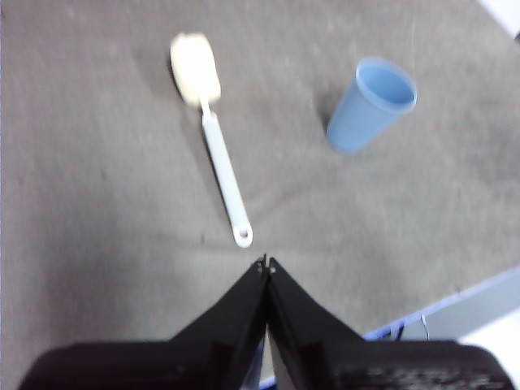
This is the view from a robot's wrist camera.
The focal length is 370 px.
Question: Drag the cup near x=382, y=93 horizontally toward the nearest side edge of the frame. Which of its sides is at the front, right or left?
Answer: Right.

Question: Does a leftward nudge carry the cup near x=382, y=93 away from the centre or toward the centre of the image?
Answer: Toward the centre.

